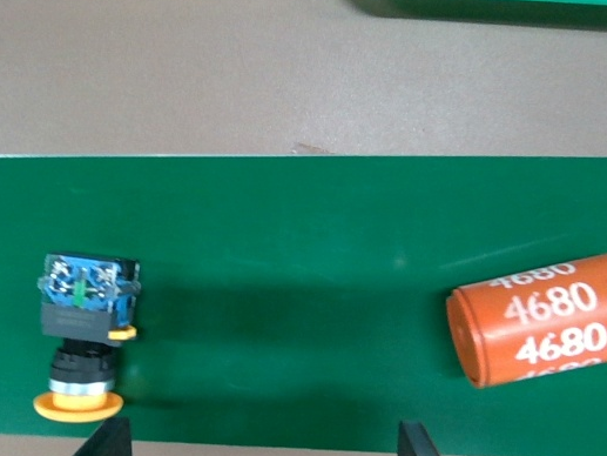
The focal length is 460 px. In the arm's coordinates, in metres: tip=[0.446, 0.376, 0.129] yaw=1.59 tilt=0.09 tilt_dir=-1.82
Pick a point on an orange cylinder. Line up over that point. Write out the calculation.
Orange cylinder: at (586, 312)
Going straight down, the gripper lands at: (287, 373)
Error right in the image ≈ 0.131 m
Error up in the image ≈ 0.035 m
Image right, in the arm's axes = (cos(yaw), sin(yaw)) = (cos(1.59), sin(1.59)) = (-0.019, 1.000)
Image up, in the arm's axes = (-sin(yaw), cos(yaw)) = (-1.000, -0.019)
Move = error right * image right + error up * image up = 0.131 * (-0.019, 1.000) + 0.035 * (-1.000, -0.019) = (-0.037, 0.130) m
Goal = tip + move = (0.446, 0.376) + (-0.037, 0.130) = (0.409, 0.506) m
Distance to move = sqrt((-0.037)^2 + 0.130^2) = 0.135 m
Lined up already (within 0.02 m)? 0.135 >= 0.02, so no
